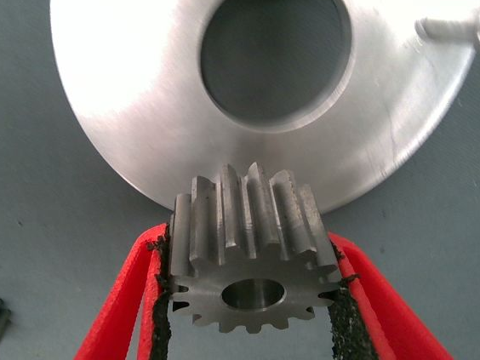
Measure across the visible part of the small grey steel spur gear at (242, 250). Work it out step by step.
True span ≈ 3.8 cm
Endpoints: (169, 276), (323, 223)
Span in the image = √((323 - 169)² + (276 - 223)²) = 163 px
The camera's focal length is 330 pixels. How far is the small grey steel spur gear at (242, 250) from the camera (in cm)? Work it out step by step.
Distance from the camera = focal length × true span / span in the image = 330 × 3.8 / 163 = 7.7 cm
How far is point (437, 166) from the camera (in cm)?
13.7
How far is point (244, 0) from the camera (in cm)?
10.0
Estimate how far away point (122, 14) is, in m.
0.094
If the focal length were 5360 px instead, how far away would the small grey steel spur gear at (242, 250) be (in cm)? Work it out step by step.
Distance from the camera = focal length × true span / span in the image = 5360 × 3.8 / 163 = 125.0 cm
